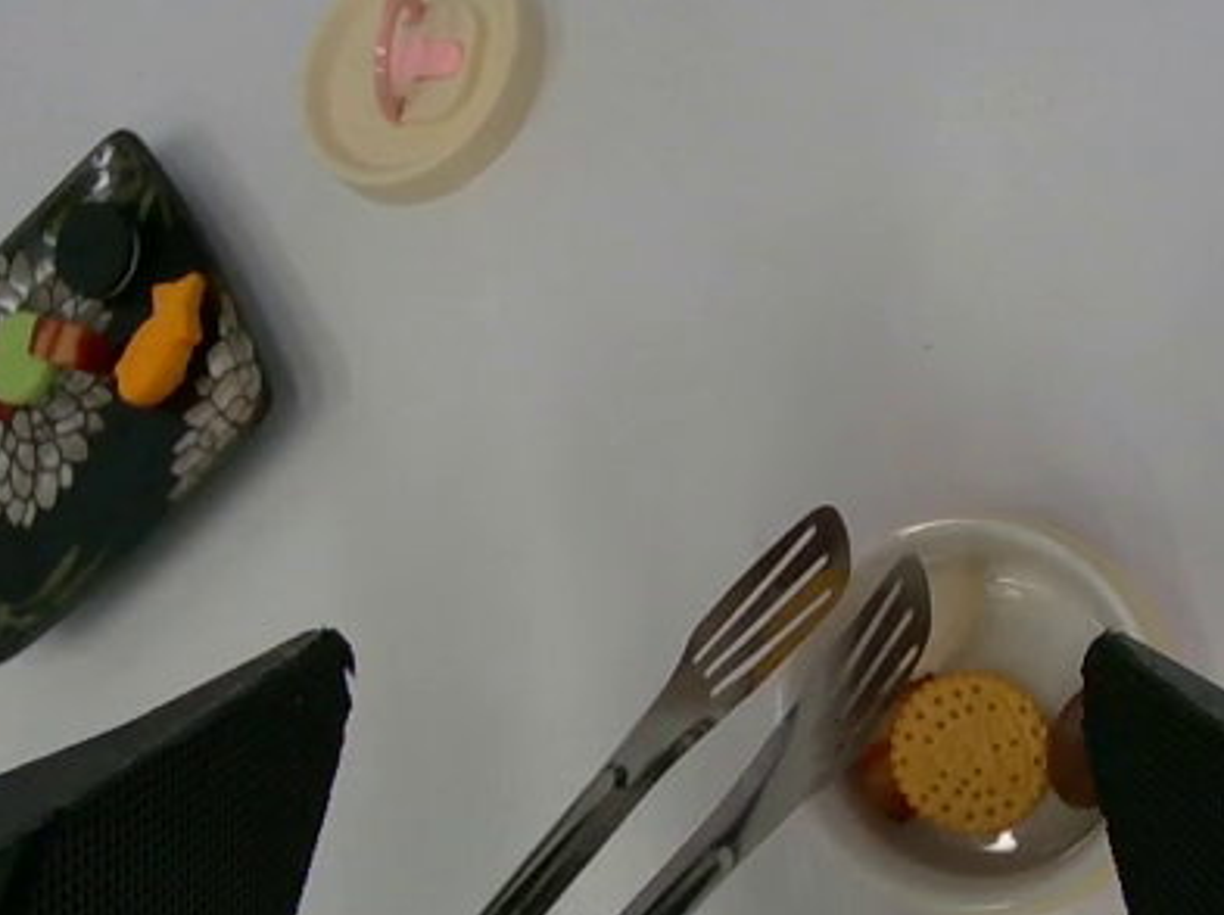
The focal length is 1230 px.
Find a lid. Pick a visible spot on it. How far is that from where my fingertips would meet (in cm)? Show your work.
Where the fingertips would meet: pixel (704, 646), depth ≈ 14.9 cm
Lid: pixel (428, 51), depth ≈ 51.5 cm
Ahead = object depth − fingertip depth = 51.5 − 14.9 = 36.6 cm
Right of the fingertips ≈ -12.6 cm
Down from the fingertips ≈ -20.2 cm
Distance = √(ahead² + right² + down²) = √(36.6² + (-12.6)² + (-20.2)²) = 43.7 cm
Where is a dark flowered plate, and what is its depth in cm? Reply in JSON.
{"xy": [38, 493], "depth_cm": 56.3}
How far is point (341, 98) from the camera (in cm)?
53.5
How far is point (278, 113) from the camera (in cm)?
56.8
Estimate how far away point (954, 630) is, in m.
0.375
